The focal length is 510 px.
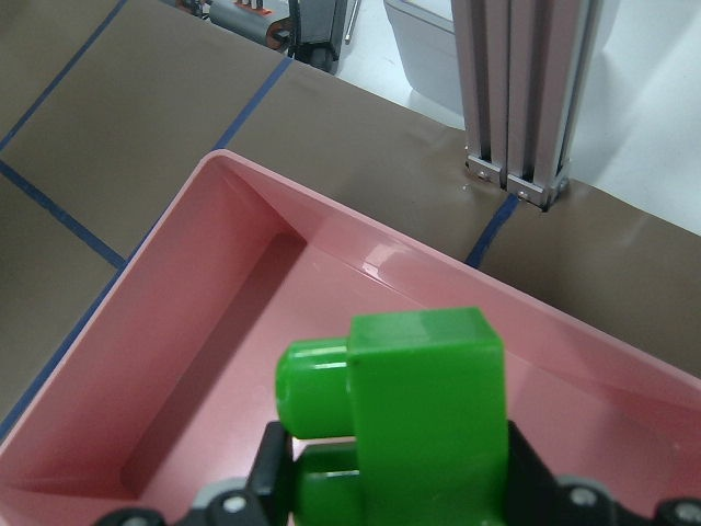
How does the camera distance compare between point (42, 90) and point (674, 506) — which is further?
point (42, 90)

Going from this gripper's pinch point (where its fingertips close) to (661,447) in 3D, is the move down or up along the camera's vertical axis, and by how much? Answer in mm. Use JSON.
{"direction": "down", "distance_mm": 49}

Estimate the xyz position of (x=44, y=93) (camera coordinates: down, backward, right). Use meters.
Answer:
(-0.185, -0.554, -0.337)

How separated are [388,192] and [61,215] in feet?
1.042

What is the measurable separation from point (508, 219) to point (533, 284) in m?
0.051

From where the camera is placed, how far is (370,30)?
0.558 meters

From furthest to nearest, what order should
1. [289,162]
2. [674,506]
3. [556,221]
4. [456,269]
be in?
[289,162]
[556,221]
[456,269]
[674,506]

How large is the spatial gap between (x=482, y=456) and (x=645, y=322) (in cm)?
24.5

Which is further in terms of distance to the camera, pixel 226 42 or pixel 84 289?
pixel 226 42

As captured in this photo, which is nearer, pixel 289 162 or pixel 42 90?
pixel 289 162

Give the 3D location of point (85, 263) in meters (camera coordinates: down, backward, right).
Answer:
(0.000, -0.457, -0.240)

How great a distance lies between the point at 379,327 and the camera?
0.139 metres

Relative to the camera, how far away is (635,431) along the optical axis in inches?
11.78

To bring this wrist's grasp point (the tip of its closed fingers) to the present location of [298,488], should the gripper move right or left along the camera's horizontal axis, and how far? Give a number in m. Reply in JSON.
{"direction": "left", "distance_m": 0.026}

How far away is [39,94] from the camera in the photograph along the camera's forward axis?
1.821 ft

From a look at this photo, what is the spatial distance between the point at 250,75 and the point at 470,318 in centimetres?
41.4

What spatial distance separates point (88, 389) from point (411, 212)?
9.88 inches

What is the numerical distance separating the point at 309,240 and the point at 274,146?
10.6 centimetres

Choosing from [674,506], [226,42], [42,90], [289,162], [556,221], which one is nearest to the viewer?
[674,506]

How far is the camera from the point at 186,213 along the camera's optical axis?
1.062 feet

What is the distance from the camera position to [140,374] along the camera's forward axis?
0.352 m

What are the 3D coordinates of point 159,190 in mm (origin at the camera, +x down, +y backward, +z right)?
(-66, -463, -176)

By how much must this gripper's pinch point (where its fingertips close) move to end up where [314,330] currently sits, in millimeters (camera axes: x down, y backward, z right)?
(-8, -213, -40)

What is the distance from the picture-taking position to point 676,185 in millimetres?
413

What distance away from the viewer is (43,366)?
43.1 cm

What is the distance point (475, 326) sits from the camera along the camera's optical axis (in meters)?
0.134

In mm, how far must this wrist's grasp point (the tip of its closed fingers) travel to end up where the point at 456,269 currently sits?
120
